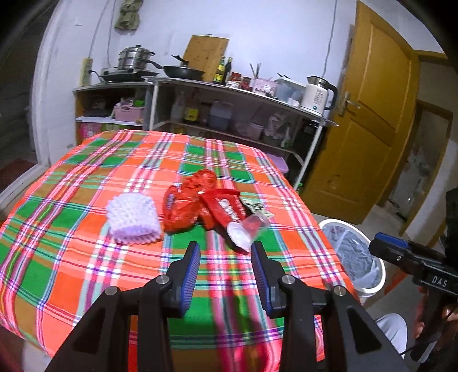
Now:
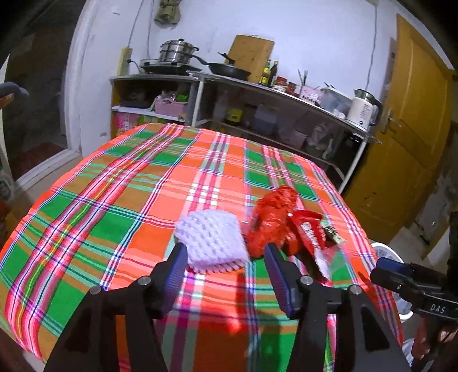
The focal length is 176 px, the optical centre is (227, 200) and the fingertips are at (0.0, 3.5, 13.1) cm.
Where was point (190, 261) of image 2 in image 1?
[111, 232]
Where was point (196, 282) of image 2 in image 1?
[121, 252]
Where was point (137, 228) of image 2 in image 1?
[84, 216]
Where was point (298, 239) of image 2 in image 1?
[210, 213]
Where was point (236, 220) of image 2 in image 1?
[151, 200]
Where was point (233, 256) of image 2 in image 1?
[144, 227]
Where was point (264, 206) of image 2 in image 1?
[182, 189]
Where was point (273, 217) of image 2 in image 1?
[184, 195]
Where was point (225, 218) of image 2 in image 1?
[138, 198]
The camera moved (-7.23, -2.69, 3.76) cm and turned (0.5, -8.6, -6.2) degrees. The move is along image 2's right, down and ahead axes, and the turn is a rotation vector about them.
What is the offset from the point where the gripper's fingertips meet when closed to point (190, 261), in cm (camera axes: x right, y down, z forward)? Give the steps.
Match in image 1: (111, 232)
Lens distortion: too large to triangulate
Depth by eye ≈ 13.8 cm
Right of the camera ≈ -3.0 cm
Down from the camera ≈ 5.1 cm
Offset = (right, down, depth) - fingertips = (-3.0, 5.1, 13.8) - (0.0, 3.5, 13.1) = (-3.0, 1.6, 0.7) cm
If I closed now, would that point be between the fingertips? maybe
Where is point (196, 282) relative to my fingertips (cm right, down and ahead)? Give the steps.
Match in image 1: (121, 252)
Lens distortion: too large to triangulate
Depth by eye ≈ 14.8 cm
Right of the camera ≈ -2.8 cm
Down from the camera ≈ 7.6 cm
Offset = (right, down, depth) - fingertips = (-2.8, 7.6, 14.8) - (0.0, 3.5, 13.1) = (-2.8, 4.1, 1.7) cm
If I closed now, would that point be between the fingertips? no
